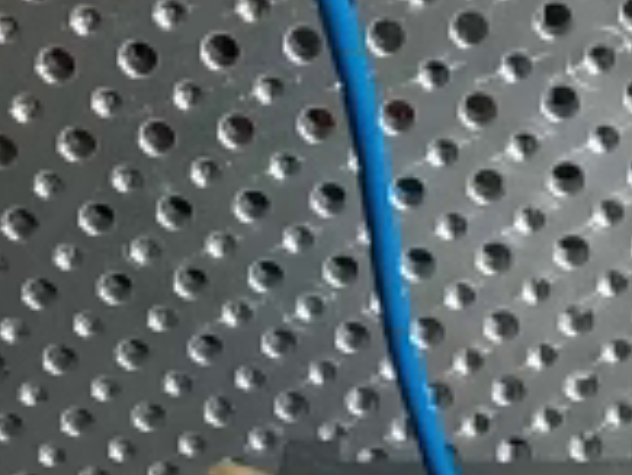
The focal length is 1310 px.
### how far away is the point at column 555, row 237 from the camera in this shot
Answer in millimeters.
The point at column 555, row 237 sits about 330 mm away.

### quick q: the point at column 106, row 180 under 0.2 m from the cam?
No

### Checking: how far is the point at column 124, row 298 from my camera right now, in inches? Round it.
14 in or so.

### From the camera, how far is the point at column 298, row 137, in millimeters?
Its depth is about 328 mm.

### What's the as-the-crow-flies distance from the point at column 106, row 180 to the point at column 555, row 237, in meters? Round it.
It's about 0.11 m.

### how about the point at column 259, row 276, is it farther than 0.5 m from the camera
No

